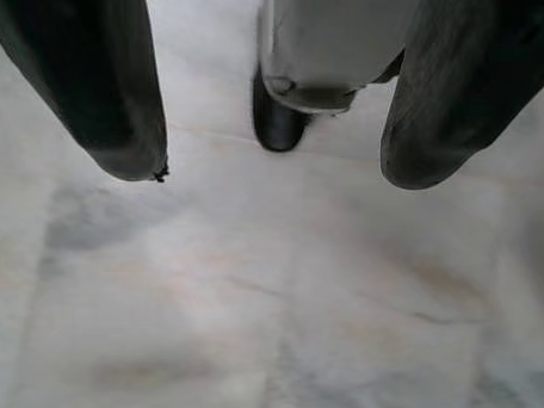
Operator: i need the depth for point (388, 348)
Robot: About 61.1 cm.
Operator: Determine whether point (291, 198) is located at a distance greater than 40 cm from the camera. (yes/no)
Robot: Yes.
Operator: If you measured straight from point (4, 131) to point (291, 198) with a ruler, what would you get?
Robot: About 36.3 cm.
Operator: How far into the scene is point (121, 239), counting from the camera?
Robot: About 58.5 cm.
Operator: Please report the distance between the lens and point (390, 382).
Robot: About 61.1 cm.
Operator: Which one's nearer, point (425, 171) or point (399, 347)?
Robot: Point (425, 171).
